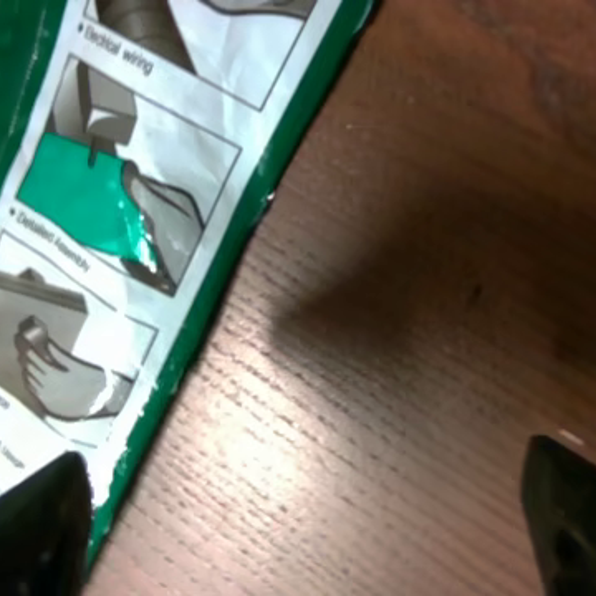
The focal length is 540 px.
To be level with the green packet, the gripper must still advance 5.9 cm.
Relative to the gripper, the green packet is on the left.
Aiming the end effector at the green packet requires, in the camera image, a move up.
